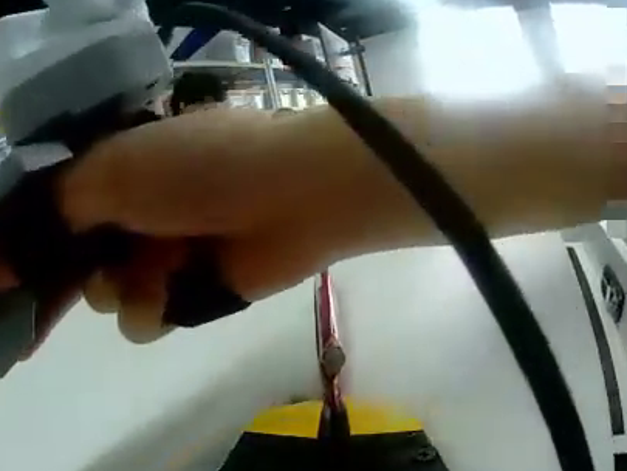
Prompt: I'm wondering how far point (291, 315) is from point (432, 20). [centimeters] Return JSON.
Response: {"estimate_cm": 520.0}

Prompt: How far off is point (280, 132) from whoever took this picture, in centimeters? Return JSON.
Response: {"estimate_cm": 8.6}

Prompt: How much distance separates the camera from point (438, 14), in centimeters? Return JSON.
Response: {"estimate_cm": 379.2}

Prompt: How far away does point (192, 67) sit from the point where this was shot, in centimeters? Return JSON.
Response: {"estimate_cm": 251.0}

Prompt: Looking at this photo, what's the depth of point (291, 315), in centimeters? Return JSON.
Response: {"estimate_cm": 21.2}

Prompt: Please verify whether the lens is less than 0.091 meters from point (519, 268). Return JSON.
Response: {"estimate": false}

